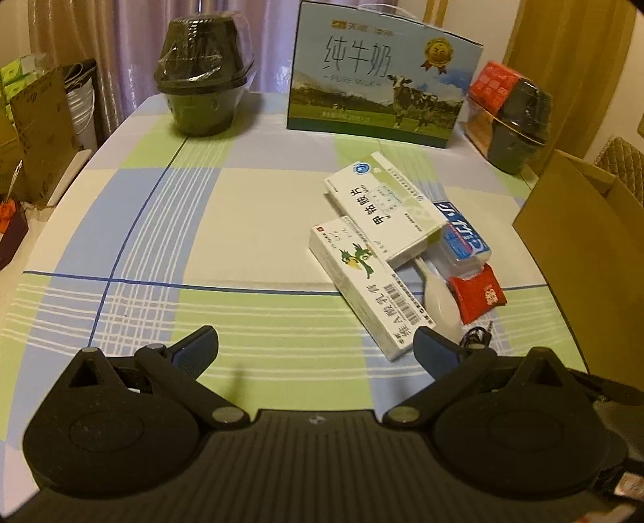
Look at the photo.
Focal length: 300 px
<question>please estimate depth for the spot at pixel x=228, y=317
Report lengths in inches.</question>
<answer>I'd estimate 8.5 inches.</answer>
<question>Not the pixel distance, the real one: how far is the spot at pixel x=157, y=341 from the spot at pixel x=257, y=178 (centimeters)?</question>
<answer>Roughly 20.9 centimeters in a straight line.</answer>
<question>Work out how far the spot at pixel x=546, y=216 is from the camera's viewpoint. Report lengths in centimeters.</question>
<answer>It's about 28.0 centimeters away.</answer>
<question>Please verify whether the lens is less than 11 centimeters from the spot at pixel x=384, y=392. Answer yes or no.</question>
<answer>No</answer>
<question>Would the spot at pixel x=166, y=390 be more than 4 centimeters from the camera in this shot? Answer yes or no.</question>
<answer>Yes</answer>
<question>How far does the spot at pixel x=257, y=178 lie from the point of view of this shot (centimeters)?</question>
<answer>Maybe 32.9 centimeters.</answer>
